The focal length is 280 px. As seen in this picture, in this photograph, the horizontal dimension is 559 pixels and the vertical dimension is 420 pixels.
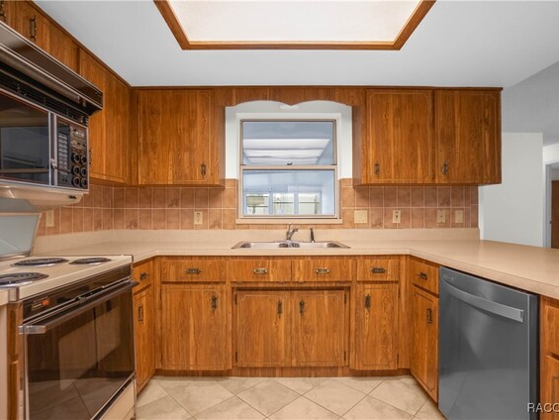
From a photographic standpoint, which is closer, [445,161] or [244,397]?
[244,397]

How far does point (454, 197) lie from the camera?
2.52 metres

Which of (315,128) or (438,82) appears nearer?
(438,82)

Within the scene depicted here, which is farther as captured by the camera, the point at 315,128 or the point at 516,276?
the point at 315,128

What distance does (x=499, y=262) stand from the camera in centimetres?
136

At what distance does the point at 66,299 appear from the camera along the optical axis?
113cm

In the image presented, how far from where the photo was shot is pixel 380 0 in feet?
4.90

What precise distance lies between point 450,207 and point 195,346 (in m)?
2.38

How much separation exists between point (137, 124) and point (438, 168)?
2409 mm

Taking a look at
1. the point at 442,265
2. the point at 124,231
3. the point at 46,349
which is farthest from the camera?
the point at 124,231

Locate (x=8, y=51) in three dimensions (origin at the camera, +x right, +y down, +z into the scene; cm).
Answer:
(-99, -58, 105)

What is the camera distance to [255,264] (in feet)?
6.40

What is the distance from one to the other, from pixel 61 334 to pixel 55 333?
4 cm

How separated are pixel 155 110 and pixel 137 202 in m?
0.82

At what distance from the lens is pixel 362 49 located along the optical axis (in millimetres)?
1687

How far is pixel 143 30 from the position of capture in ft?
5.09

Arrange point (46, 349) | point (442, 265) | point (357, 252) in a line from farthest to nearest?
point (357, 252) → point (442, 265) → point (46, 349)

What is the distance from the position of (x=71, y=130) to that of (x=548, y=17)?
2.47 meters

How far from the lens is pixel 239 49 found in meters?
1.70

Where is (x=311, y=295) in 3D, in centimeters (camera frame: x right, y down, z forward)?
(22, 60, 197)

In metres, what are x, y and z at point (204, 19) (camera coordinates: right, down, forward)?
(-0.42, -1.06, 1.59)

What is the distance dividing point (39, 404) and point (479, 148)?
9.70ft

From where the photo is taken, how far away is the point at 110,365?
1.39 m
